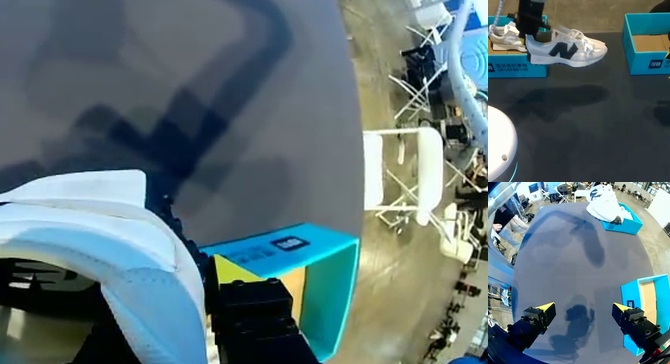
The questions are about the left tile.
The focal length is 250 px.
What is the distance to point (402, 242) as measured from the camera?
252.1 centimetres

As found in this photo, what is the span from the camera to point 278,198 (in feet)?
1.613

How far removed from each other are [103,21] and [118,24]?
0.084ft

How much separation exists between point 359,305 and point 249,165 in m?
2.505

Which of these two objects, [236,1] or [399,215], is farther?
[399,215]

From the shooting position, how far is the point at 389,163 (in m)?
2.132

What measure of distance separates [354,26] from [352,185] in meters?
2.023

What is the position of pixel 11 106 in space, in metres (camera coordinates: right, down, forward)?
(-0.348, -0.112, 0.245)

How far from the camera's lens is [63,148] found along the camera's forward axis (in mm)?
298

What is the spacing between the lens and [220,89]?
0.414 meters

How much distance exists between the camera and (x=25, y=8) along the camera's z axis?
0.222 metres

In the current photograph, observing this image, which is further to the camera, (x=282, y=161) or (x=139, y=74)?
(x=282, y=161)

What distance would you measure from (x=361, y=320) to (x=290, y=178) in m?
2.699

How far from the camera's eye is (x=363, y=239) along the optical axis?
6.740 feet

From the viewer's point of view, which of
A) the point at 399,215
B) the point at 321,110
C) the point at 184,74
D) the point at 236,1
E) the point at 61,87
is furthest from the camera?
the point at 399,215

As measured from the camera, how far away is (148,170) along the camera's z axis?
0.368 meters

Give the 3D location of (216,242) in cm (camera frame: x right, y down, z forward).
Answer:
(-4.6, 10.9, 43.6)

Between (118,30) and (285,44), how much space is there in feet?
1.124

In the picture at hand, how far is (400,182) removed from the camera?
7.040 feet

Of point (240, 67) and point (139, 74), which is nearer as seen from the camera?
point (139, 74)

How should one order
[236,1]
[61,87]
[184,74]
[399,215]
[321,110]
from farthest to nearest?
1. [399,215]
2. [321,110]
3. [236,1]
4. [184,74]
5. [61,87]

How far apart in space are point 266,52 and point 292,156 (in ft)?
0.712

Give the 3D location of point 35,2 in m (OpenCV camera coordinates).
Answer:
(-0.342, -0.309, 0.229)
